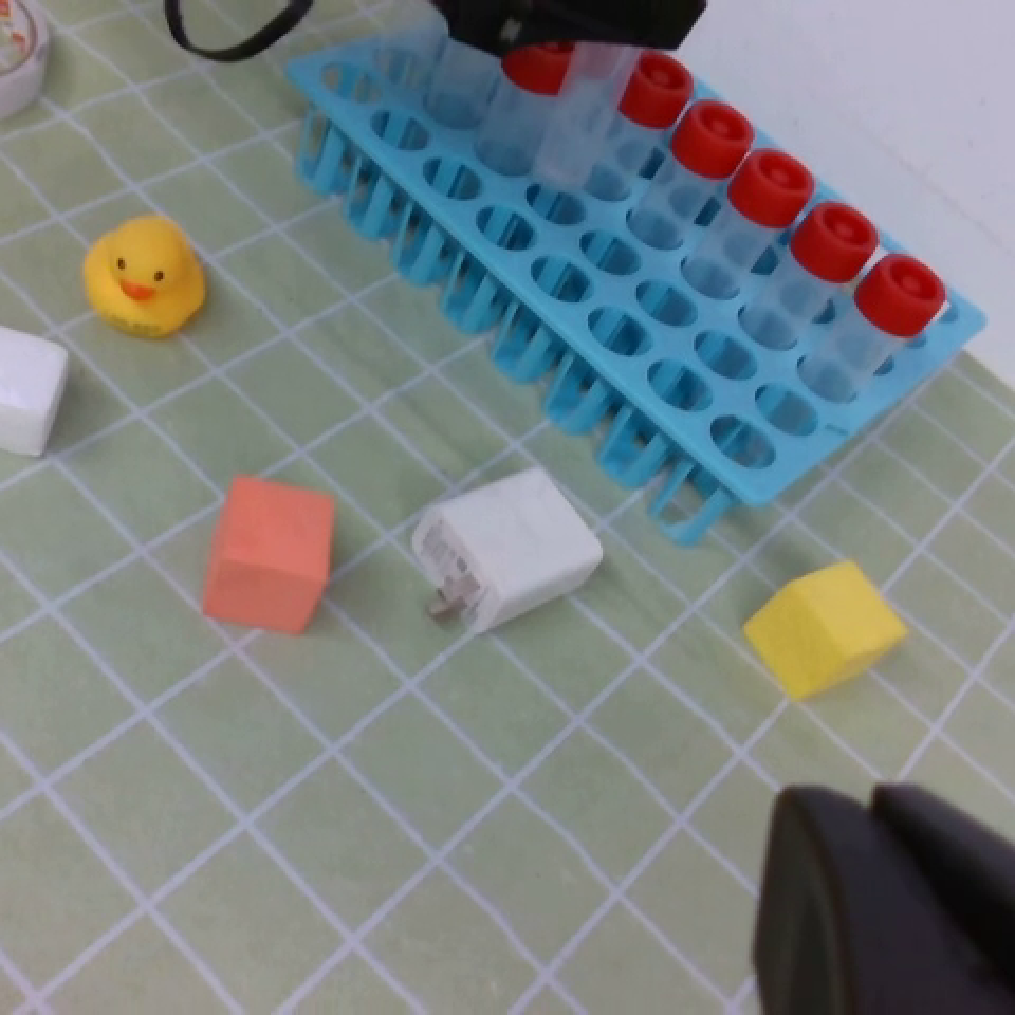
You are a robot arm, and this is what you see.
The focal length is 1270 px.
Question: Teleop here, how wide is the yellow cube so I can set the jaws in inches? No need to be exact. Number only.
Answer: 2

